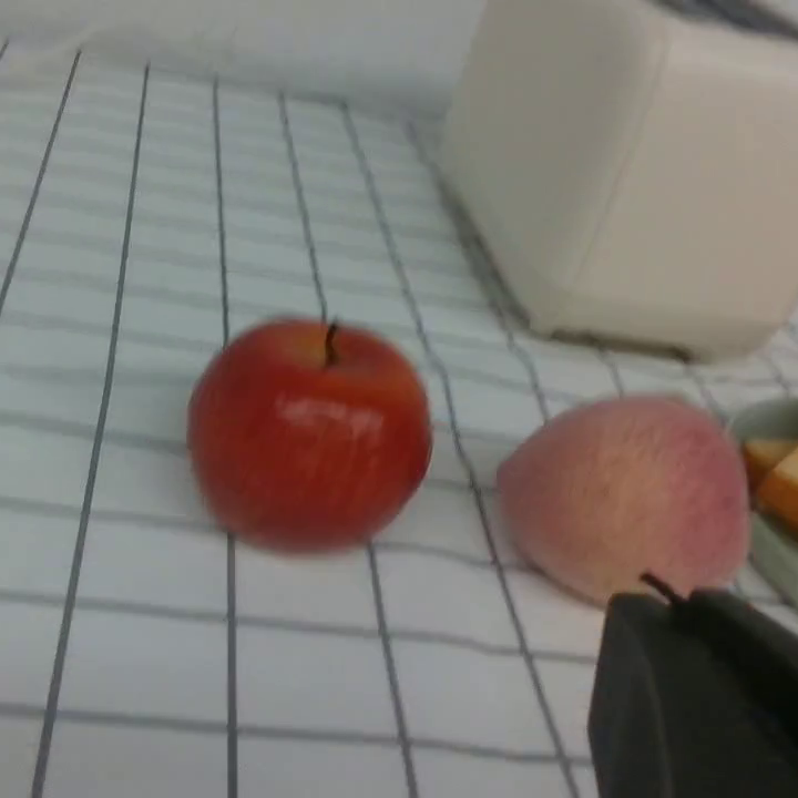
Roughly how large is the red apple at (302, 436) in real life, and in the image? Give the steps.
Real size: about 7.3 cm
Endpoints: (187, 436), (430, 436)
Size in the image = 430 - 187 = 243 px
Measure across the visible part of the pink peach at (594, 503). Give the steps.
Real size: about 7.4 cm
Endpoints: (504, 515), (745, 483)
Size in the image = sqrt((745 - 504)^2 + (515 - 483)^2) = 243 px
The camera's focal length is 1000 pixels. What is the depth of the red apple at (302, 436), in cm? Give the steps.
Depth = focal length * real size / size in the image = 1000 * 7.3 / 243 = 30.0 cm
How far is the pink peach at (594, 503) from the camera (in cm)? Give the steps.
Depth = focal length * real size / size in the image = 1000 * 7.4 / 243 = 30.5 cm
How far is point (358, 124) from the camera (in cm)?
69.8
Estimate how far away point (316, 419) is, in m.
0.281
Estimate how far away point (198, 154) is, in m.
0.586
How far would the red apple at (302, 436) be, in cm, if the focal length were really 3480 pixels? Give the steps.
Depth = focal length * real size / size in the image = 3480 * 7.3 / 243 = 104.5 cm
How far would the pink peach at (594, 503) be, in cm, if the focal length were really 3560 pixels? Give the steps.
Depth = focal length * real size / size in the image = 3560 * 7.4 / 243 = 108.4 cm
